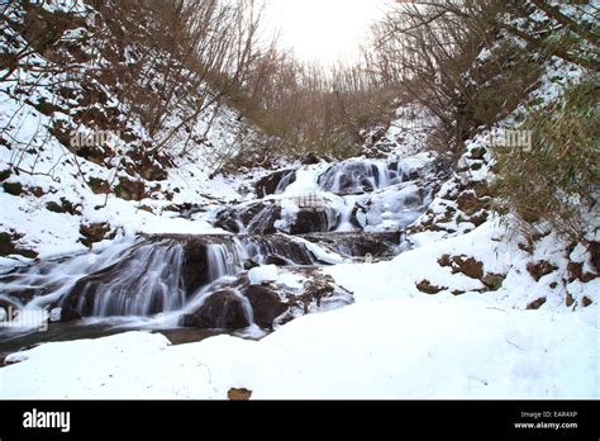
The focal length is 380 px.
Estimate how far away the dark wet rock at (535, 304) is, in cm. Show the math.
Edges: (526, 309), (546, 299)
Physical span ≈ 27.6 cm
Span in the image = √((546 − 526)² + (309 − 299)²) = 22 px
Distance from the camera = focal length × physical span / span in the image = 380 × 27.6 / 22 = 476.7 cm
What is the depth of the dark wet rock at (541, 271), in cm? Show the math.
Edges: (532, 278), (554, 265)
Physical span ≈ 33.0 cm
Span in the image = √((554 − 532)² + (278 − 265)²) = 26 px
Distance from the camera = focal length × physical span / span in the image = 380 × 33.0 / 26 = 482.3 cm
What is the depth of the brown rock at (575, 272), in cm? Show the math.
Edges: (572, 261), (572, 280)
Physical span ≈ 21.7 cm
Span in the image = 280 − 261 = 19 px
Distance from the camera = focal length × physical span / span in the image = 380 × 21.7 / 19 = 434.0 cm
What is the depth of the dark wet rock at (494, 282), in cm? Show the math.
Edges: (480, 279), (504, 279)
Physical span ≈ 35.9 cm
Span in the image = 504 − 480 = 24 px
Distance from the camera = focal length × physical span / span in the image = 380 × 35.9 / 24 = 568.4 cm
